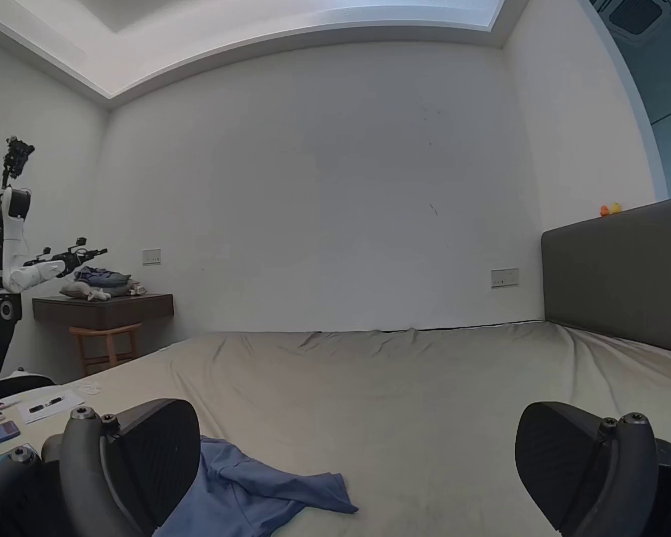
The spot at pixel (163, 293) sits 1.67 m from the camera.
The spot at pixel (395, 56) has a depth from the camera of 1.48 m.
Judging by eye, the spot at pixel (122, 206) is 1.73 m from the camera.
The distance from the camera to the spot at pixel (529, 306) is 1.37 m.
The distance between the lens and the spot at pixel (546, 177) is 1.26 m.
